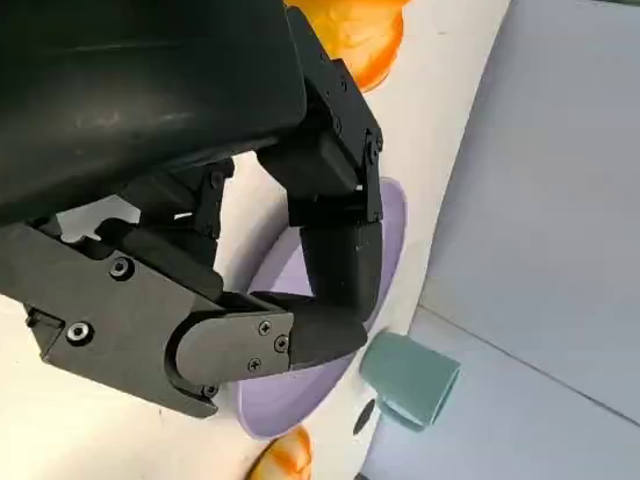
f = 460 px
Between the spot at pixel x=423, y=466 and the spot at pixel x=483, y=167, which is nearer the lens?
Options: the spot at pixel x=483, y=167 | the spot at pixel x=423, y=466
the spot at pixel x=483, y=167
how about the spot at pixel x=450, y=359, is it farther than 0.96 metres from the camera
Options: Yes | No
No
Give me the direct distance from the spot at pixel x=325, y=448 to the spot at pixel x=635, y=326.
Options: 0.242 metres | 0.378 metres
0.378 metres
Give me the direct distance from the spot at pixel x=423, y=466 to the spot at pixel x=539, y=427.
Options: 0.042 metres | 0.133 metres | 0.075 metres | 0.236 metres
0.236 metres
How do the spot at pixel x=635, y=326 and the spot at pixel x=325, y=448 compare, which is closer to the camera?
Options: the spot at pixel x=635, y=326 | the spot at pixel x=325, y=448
the spot at pixel x=635, y=326
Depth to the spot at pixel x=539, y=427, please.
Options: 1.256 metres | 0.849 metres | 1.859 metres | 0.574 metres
0.574 metres
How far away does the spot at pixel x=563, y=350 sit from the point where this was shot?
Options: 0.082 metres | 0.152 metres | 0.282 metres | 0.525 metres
0.525 metres
